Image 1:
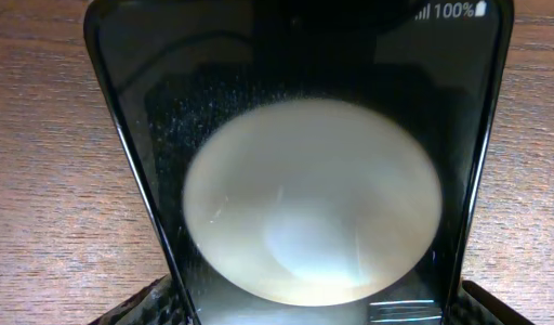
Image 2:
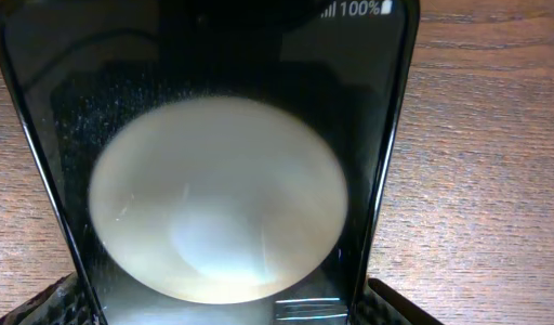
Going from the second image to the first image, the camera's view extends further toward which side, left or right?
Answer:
left
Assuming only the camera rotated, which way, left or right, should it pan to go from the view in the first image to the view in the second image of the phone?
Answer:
right
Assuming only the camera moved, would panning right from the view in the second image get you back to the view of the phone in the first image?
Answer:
no
